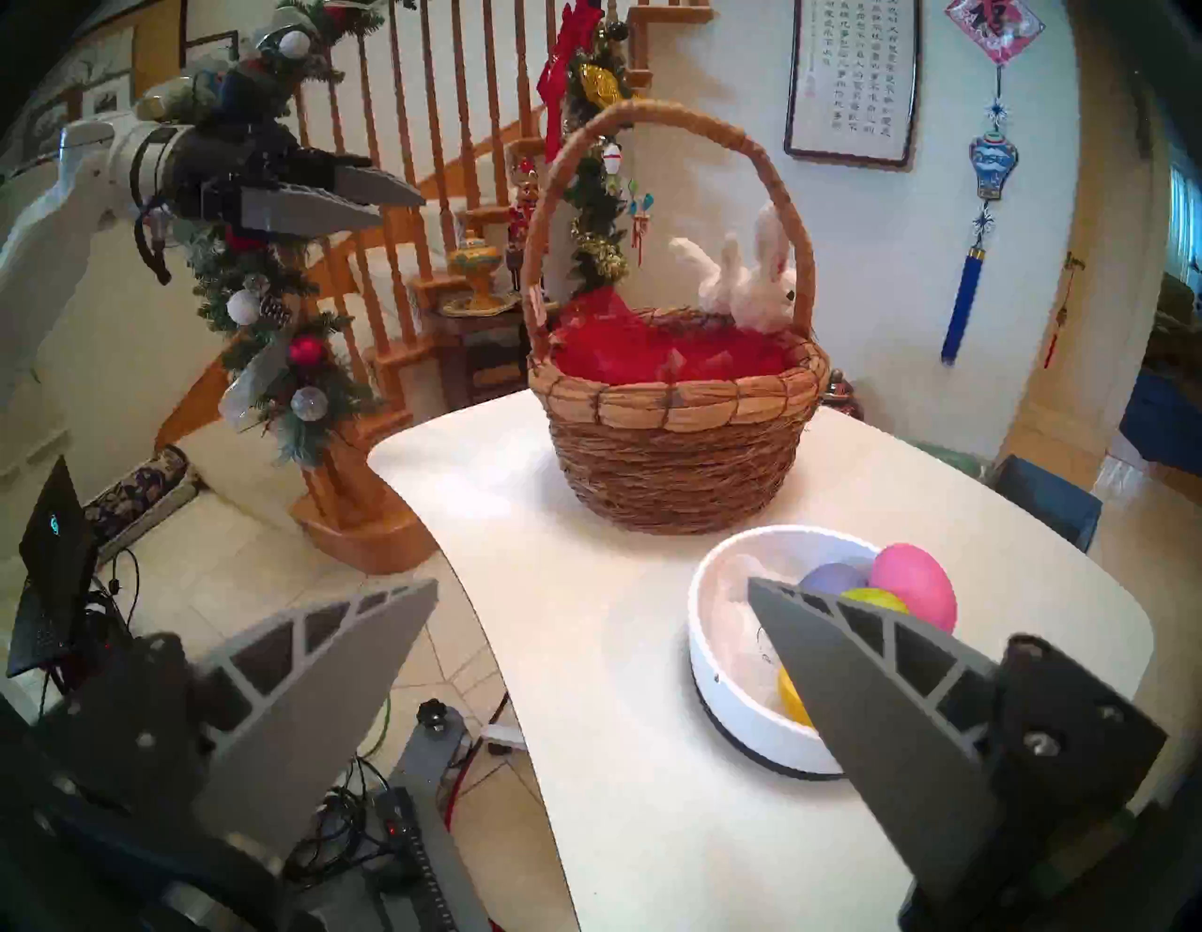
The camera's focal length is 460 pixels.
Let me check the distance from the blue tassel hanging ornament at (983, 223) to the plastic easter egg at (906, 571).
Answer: 137.2 centimetres
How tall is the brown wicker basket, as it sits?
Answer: 12.5 centimetres
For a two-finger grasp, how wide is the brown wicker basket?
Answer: 23.1 centimetres
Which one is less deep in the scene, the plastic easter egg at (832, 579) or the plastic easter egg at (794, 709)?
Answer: the plastic easter egg at (794, 709)
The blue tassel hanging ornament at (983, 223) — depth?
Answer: 100.2 centimetres
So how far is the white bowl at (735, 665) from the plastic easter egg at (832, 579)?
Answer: 7.0 centimetres
